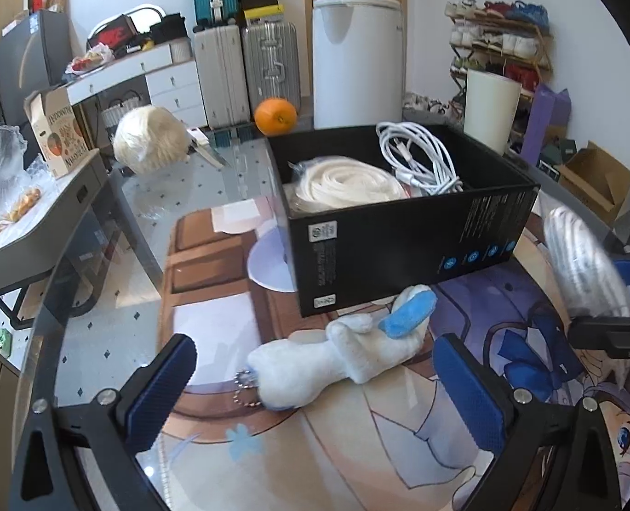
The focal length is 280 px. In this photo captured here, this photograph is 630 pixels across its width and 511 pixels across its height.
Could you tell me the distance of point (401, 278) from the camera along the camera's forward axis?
0.552 feet

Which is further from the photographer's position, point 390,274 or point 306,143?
point 306,143

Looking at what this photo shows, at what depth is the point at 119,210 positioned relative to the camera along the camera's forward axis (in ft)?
0.96

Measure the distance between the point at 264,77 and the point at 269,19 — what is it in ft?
1.42

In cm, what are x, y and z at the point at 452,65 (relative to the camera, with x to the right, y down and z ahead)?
(87.6, -121.3, 134.4)

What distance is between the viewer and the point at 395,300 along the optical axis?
0.18m

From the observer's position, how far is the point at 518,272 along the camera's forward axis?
7.33 inches

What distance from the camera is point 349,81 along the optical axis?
0.34 meters

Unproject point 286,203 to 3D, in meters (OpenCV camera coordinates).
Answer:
(-0.013, -0.024, 0.131)

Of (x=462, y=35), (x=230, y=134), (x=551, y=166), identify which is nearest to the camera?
(x=230, y=134)

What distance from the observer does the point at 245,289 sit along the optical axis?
188 millimetres

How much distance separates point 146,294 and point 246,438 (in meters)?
0.14

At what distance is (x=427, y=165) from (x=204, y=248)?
0.719 ft

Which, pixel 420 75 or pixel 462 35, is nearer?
pixel 462 35

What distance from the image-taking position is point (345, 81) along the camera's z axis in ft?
1.11

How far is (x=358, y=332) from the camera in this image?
0.13 m

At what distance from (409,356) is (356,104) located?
0.35 metres

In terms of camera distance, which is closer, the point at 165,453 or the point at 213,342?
the point at 165,453

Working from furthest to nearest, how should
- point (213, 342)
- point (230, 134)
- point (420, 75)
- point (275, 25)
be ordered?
point (420, 75)
point (275, 25)
point (230, 134)
point (213, 342)

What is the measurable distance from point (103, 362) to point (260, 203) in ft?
0.65

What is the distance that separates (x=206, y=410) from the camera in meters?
0.13

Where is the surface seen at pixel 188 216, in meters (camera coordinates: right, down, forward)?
(-0.125, -0.038, 0.258)

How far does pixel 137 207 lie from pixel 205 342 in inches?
8.95
